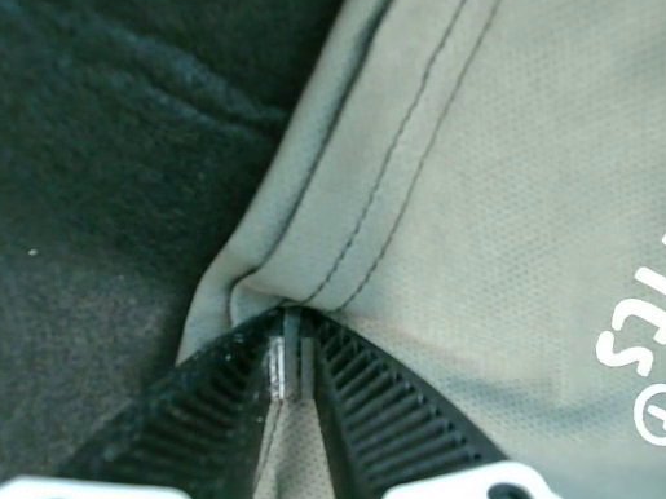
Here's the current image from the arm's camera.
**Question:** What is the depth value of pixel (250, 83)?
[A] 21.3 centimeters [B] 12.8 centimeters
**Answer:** B

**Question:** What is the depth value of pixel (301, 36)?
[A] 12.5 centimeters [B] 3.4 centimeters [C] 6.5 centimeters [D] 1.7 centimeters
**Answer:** A

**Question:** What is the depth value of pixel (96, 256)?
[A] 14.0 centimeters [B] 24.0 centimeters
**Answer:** A

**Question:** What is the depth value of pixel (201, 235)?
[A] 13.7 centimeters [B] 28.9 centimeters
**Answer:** A

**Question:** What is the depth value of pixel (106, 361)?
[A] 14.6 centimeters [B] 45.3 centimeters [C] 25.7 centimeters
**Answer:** A

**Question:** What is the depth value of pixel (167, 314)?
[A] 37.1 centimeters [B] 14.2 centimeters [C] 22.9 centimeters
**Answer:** B

